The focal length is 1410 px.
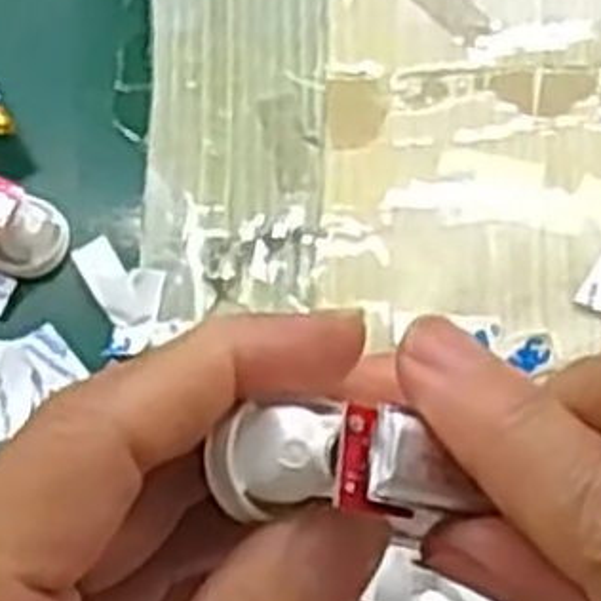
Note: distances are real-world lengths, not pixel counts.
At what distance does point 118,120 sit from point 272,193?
5.0 cm

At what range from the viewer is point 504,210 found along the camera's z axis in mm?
365

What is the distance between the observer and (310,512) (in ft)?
0.688

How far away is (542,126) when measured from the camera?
1.222ft

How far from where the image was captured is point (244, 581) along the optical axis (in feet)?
0.672

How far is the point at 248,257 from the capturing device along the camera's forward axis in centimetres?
36.5

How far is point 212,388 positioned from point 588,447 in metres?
0.054

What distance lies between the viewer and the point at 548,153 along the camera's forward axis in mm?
369

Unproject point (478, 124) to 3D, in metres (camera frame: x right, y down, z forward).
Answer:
(0.048, -0.047, 0.374)

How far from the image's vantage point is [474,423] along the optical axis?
0.200 meters

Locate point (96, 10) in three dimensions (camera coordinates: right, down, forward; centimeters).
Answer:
(-5.8, -8.3, 39.9)

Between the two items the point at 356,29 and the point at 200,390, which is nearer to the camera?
the point at 200,390

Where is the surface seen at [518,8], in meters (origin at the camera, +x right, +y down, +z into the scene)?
(0.060, -0.081, 0.386)

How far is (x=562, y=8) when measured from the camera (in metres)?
0.385

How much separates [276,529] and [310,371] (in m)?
0.024

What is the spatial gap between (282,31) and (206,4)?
0.93 inches

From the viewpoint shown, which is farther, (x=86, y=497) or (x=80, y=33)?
(x=80, y=33)

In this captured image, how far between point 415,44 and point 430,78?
0.037 feet

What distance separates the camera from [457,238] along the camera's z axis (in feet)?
1.193
